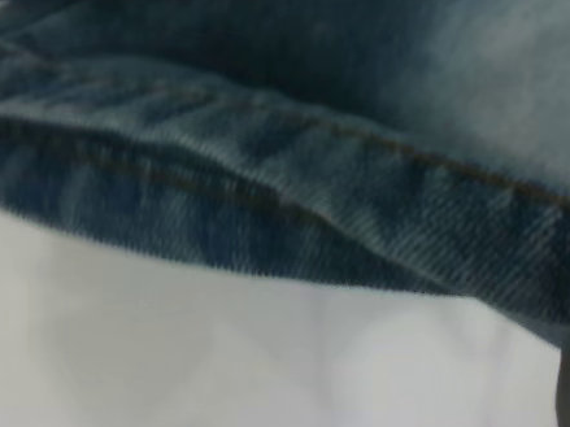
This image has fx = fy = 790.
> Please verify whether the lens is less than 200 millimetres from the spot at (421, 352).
no
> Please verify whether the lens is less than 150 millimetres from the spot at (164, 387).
no
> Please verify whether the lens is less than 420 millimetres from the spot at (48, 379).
yes
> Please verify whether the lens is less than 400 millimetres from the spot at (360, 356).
yes
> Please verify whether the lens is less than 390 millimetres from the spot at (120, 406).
yes
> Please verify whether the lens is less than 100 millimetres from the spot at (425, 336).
no
